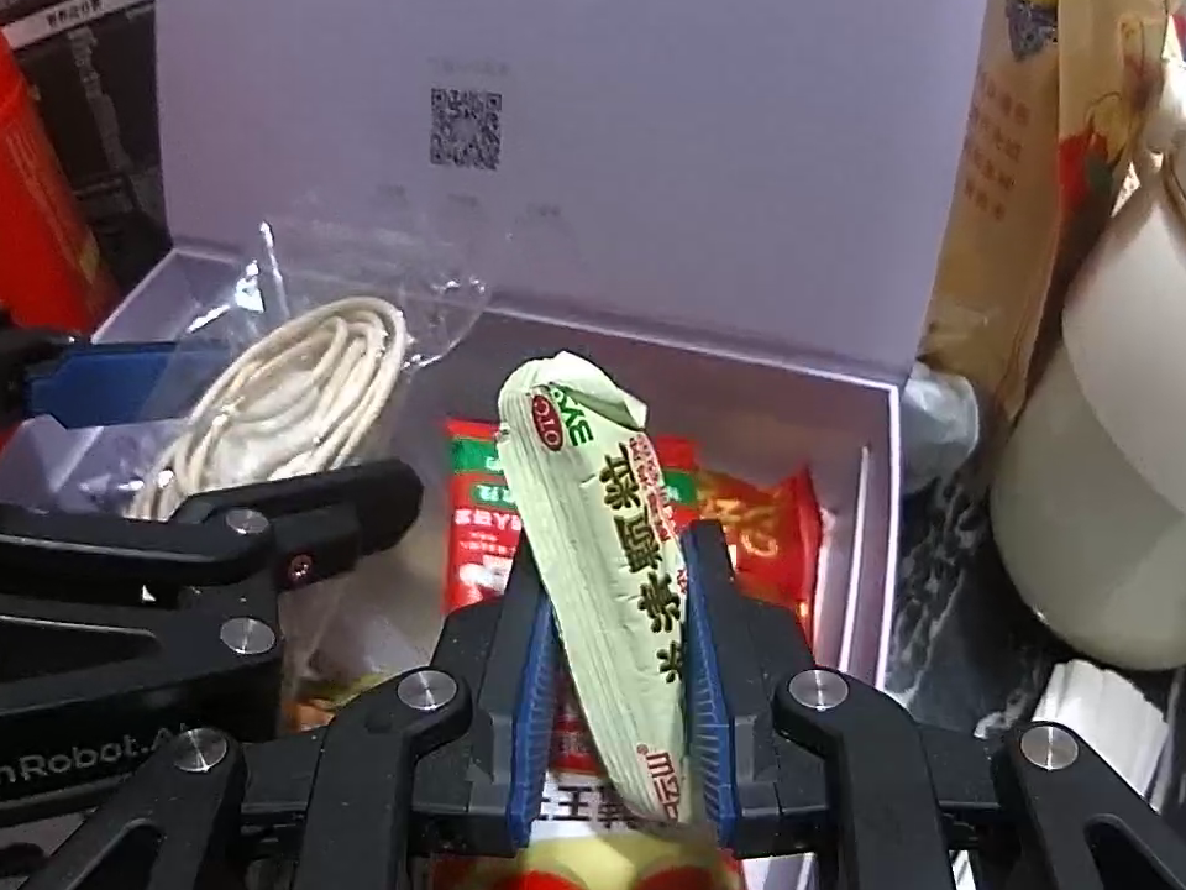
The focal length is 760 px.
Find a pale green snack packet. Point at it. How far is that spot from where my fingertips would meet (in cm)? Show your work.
Where the fingertips would meet: at (627, 550), depth ≈ 12.9 cm
Pale green snack packet: at (578, 465), depth ≈ 9.7 cm
Ahead = object depth − fingertip depth = 9.7 − 12.9 = -3.2 cm
Right of the fingertips ≈ -0.7 cm
Down from the fingertips ≈ -2.1 cm
Straight-line distance = √(ahead² + right² + down²) = √((-3.2)² + (-0.7)² + (-2.1)²) = 3.9 cm
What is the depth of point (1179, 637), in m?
0.143
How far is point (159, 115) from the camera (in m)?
0.197
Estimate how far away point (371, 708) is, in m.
0.072
